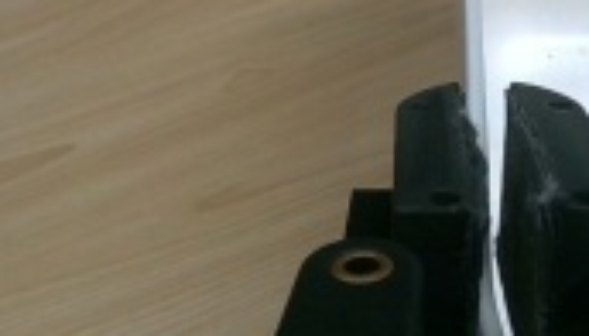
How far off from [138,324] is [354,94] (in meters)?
0.123

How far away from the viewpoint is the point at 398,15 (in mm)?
339

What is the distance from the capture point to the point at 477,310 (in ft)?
0.257

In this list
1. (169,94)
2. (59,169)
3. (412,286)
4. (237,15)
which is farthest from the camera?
(237,15)

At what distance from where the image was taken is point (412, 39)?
1.074ft

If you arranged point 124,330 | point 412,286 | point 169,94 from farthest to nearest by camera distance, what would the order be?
point 169,94 > point 124,330 > point 412,286

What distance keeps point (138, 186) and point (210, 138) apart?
0.033 meters

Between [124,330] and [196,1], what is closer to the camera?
[124,330]

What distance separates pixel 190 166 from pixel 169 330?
0.228 feet

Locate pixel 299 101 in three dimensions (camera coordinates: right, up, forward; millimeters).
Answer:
(3, 28, 310)

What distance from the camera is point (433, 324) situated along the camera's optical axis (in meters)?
0.078

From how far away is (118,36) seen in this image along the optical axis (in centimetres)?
35.4

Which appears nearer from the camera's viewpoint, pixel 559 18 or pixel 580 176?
pixel 580 176

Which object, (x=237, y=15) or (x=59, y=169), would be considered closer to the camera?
(x=59, y=169)

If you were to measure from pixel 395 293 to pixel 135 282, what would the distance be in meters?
0.207

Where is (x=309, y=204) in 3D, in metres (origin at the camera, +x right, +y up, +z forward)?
(0.007, -0.013, 0.274)

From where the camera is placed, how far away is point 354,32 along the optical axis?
33.5 cm

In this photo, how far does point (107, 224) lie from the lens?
0.282 meters

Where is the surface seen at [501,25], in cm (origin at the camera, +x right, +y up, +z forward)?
(8.2, 5.7, 28.5)

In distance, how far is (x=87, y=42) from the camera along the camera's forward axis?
13.90 inches

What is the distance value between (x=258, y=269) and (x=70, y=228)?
0.237ft

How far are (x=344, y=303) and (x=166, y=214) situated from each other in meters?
0.220

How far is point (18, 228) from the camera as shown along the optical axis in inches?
11.27
